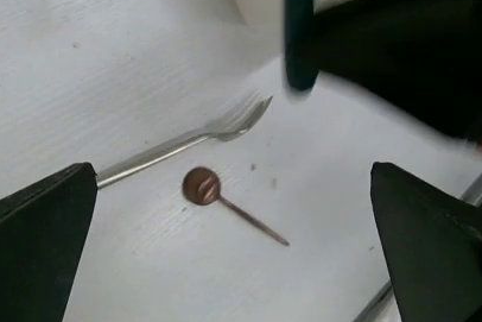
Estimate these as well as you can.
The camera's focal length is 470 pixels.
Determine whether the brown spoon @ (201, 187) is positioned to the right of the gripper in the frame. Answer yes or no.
No
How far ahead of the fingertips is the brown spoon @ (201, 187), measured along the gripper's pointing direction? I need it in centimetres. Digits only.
11.0
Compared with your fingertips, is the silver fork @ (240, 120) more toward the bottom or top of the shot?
Top
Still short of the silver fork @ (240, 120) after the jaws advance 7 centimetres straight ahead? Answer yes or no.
Yes
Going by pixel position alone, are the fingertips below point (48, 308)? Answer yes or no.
No
